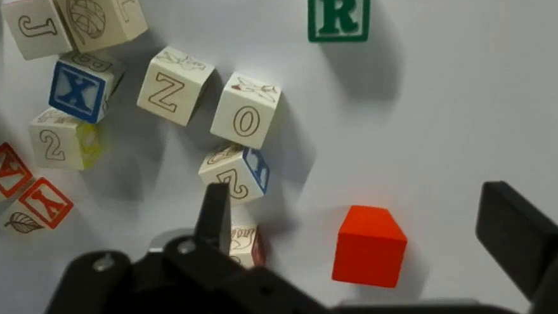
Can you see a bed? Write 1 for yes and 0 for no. 0
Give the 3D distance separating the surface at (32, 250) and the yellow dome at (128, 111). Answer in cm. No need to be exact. no yellow dome in this image
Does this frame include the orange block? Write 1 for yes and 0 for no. 1
